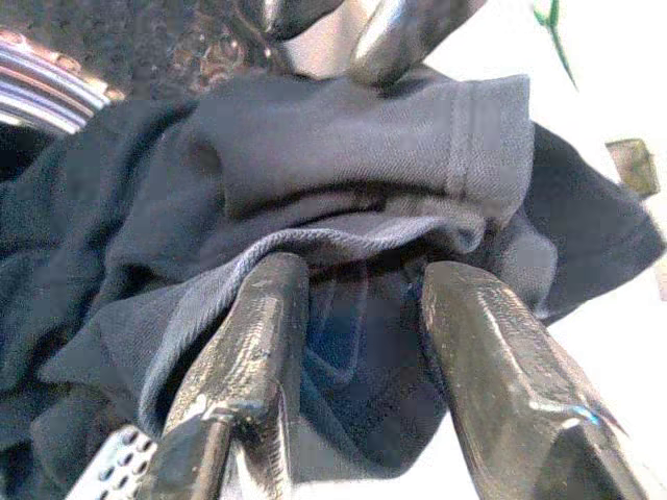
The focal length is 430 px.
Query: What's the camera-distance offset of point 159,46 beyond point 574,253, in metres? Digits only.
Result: 0.316
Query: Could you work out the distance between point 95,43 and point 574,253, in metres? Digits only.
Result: 0.507
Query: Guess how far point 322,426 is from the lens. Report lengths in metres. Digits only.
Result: 0.093
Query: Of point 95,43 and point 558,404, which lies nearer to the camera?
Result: point 558,404
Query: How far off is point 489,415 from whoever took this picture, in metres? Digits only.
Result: 0.061
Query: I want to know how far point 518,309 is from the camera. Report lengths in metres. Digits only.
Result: 0.068
